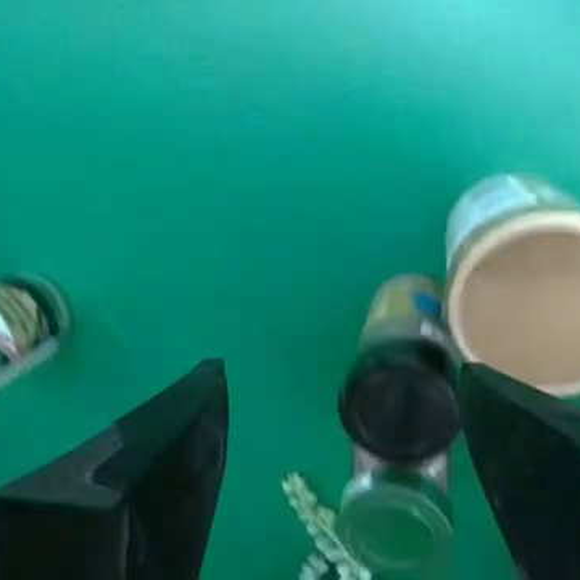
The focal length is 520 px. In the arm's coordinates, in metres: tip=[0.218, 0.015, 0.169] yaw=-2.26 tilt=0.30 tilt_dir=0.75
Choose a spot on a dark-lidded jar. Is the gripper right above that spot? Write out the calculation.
Dark-lidded jar: at (397, 401)
Going straight down, the gripper lands at: (419, 230)
Offset right in the picture: about 0.003 m
Offset up in the picture: about -0.039 m
Picture right, in the arm's axes = (cos(yaw), sin(yaw)) = (cos(-2.26), sin(-2.26)) = (-0.636, -0.772)
Picture up, in the arm's axes = (-sin(yaw), cos(yaw)) = (0.772, -0.636)
Move = offset right * picture right + offset up * picture up = 0.003 * (-0.636, -0.772) + (-0.039) * (0.772, -0.636) = (-0.032, 0.022) m
Goal = tip + move = (0.218, 0.015) + (-0.032, 0.022) = (0.186, 0.037) m
Length of the move = sqrt((-0.032)^2 + 0.022^2) = 0.039 m
Lined up (within 0.02 m)? 0.039 >= 0.02, so no
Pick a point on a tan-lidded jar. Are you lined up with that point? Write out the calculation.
Tan-lidded jar: at (550, 290)
Going straight down, the gripper lands at: (419, 230)
Offset right in the picture: about 0.044 m
Offset up in the picture: about 0.008 m, after correcting for the viewing angle (in raw pixels, the point is below the landing spot)
Picture right, in the arm's axes = (cos(yaw), sin(yaw)) = (cos(-2.26), sin(-2.26)) = (-0.636, -0.772)
Picture up, in the arm's axes = (-sin(yaw), cos(yaw)) = (0.772, -0.636)
Move = offset right * picture right + offset up * picture up = 0.044 * (-0.636, -0.772) + 0.008 * (0.772, -0.636) = (-0.022, -0.039) m
Goal = tip + move = (0.218, 0.015) + (-0.022, -0.039) = (0.196, -0.024) m
Length of the move = sqrt((-0.022)^2 + (-0.039)^2) = 0.045 m
Lined up (within 0.02 m)? 0.045 >= 0.02, so no
